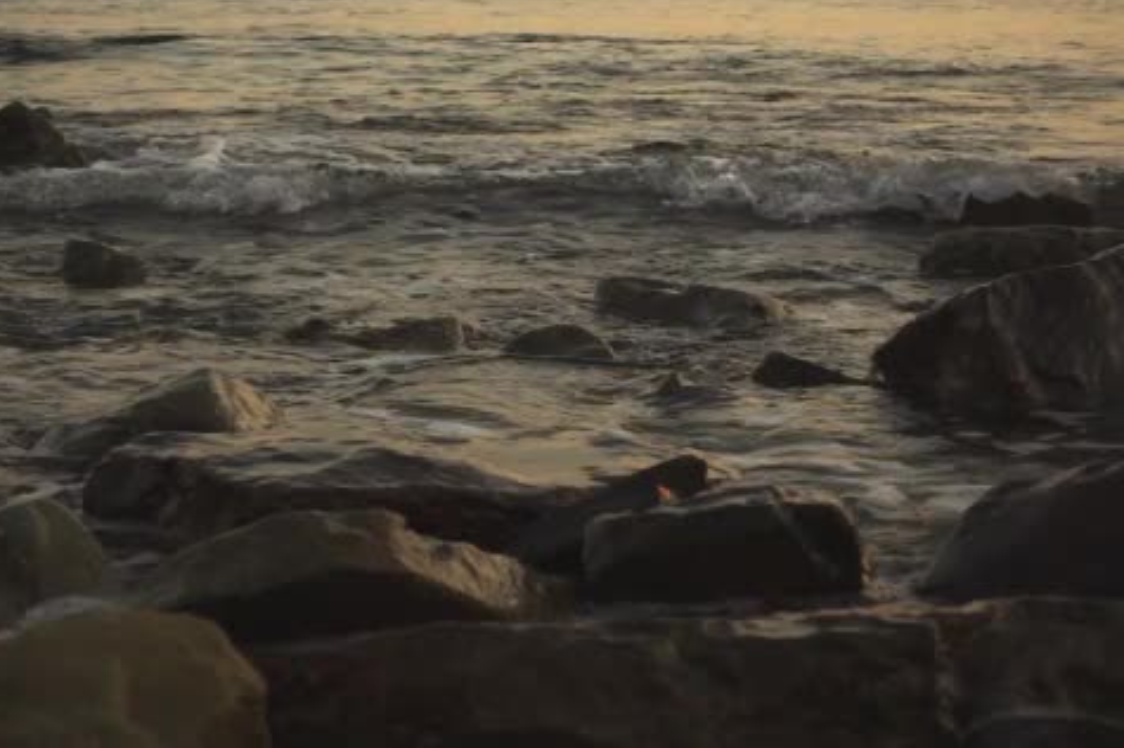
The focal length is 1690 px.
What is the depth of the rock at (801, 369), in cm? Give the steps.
Edges: (752, 380), (864, 380)
Real span ≈ 40.8 cm
Span in pixels = 864 - 752 = 112 px
Depth = focal length * real span / span in pixels = 1690 * 40.8 / 112 = 615.6 cm
